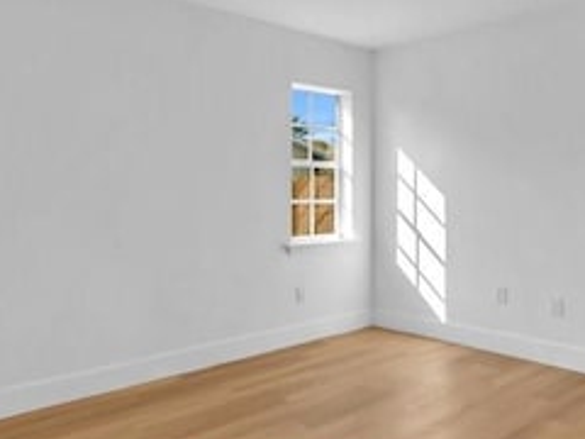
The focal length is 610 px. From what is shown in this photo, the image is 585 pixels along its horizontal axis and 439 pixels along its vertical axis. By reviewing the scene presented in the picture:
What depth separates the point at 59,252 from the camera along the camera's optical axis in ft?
12.4

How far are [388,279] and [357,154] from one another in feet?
3.82

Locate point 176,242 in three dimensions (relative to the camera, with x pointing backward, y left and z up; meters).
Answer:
(-4.27, 0.77, -0.15)

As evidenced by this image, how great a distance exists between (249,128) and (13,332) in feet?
6.93

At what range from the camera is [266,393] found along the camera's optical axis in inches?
151

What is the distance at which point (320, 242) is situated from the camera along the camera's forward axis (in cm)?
515

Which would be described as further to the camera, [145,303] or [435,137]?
[435,137]

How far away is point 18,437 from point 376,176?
3484mm

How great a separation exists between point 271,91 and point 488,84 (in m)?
1.70

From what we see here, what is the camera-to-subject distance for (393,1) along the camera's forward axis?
4.09m

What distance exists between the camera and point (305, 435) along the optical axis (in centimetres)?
319

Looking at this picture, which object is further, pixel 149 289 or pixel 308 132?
pixel 308 132

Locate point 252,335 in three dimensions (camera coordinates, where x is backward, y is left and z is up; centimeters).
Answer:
(-469, 27, -87)

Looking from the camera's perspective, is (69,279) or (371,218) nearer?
(69,279)

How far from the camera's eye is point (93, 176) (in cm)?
388

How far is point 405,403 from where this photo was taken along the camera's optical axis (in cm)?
359

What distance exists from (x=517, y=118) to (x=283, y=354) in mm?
2534

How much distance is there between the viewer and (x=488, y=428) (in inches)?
125

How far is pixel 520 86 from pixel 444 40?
838 mm

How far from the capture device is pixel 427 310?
5116mm

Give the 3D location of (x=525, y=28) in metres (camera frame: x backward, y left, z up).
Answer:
(-4.34, -1.76, 1.43)
